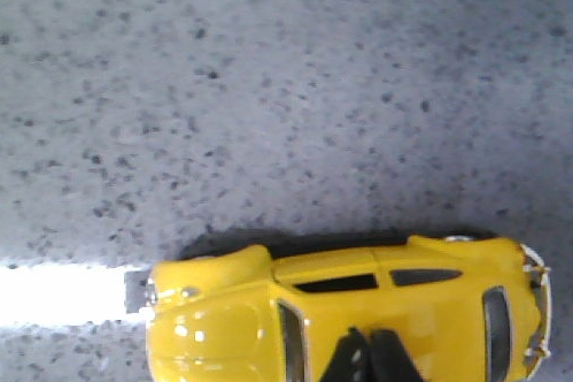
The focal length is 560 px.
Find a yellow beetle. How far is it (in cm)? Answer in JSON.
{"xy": [245, 328], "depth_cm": 13.4}
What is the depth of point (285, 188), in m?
0.160
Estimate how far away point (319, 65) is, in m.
0.157
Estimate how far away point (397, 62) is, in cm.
16.0
